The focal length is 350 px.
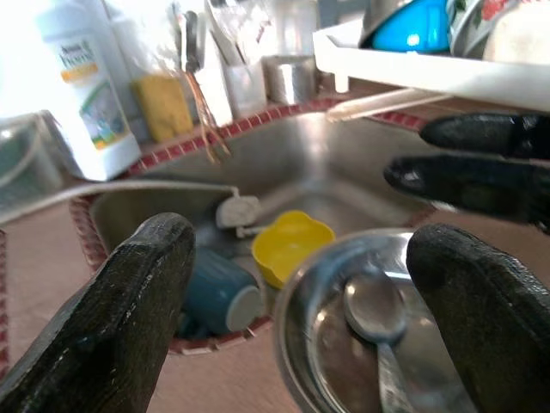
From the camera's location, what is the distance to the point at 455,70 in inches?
15.60

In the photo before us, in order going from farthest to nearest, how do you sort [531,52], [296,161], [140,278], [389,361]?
1. [296,161]
2. [531,52]
3. [389,361]
4. [140,278]

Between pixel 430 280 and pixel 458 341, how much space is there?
17 mm

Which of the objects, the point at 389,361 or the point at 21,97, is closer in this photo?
the point at 389,361

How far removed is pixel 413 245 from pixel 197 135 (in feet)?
1.564

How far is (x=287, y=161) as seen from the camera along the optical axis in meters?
0.619

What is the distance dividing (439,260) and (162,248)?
6.8cm

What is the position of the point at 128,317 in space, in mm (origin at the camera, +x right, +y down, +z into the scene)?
(-26, 20, 61)

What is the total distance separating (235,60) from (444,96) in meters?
0.300

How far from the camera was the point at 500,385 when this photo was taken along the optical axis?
0.067 metres

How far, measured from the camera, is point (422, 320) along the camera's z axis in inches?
8.42

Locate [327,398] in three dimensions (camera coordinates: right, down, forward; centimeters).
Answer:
(2.7, 9.9, 17.4)

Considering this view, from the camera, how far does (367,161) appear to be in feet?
1.829

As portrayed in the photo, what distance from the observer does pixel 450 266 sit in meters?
0.082

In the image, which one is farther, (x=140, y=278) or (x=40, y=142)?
(x=40, y=142)

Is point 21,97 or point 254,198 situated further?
point 254,198

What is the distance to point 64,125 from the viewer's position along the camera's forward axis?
1.310 feet

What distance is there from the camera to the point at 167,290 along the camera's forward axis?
79 millimetres

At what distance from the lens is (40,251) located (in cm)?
33.3

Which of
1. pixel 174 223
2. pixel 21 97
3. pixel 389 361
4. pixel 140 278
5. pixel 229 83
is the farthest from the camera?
pixel 229 83

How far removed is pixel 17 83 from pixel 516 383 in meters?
0.555

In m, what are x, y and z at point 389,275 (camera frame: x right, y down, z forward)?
(0.079, 0.049, 0.237)

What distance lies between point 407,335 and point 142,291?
0.189 meters
